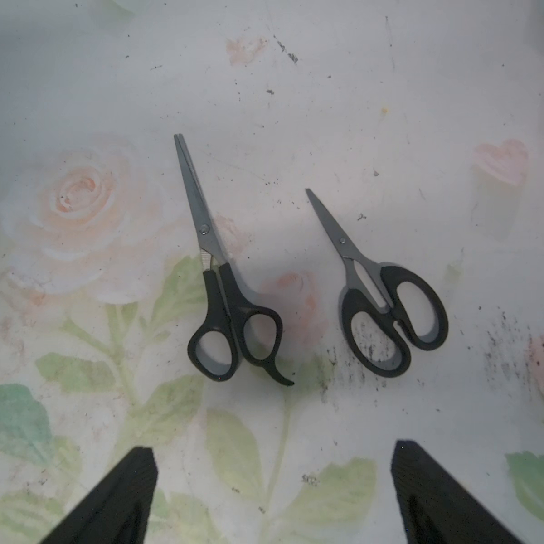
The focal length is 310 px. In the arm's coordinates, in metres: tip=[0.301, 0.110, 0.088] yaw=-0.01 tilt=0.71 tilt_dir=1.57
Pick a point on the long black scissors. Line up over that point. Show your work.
Long black scissors: at (230, 308)
Going straight down, the gripper lands at: (266, 414)
Offset right in the picture: about -0.022 m
Offset up in the picture: about 0.054 m
Picture right, in the arm's axes = (cos(yaw), sin(yaw)) = (cos(-0.01), sin(-0.01)) = (1.000, -0.010)
Picture up, in the arm's axes = (-sin(yaw), cos(yaw)) = (0.010, 1.000)
Move = offset right * picture right + offset up * picture up = -0.022 * (1.000, -0.010) + 0.054 * (0.010, 1.000) = (-0.021, 0.054) m
Target = tip + move = (0.301, 0.110) + (-0.021, 0.054) = (0.280, 0.164) m
Length of the move = sqrt((-0.021)^2 + 0.054^2) = 0.058 m
Lined up already (within 0.02 m)? 0.058 >= 0.02, so no
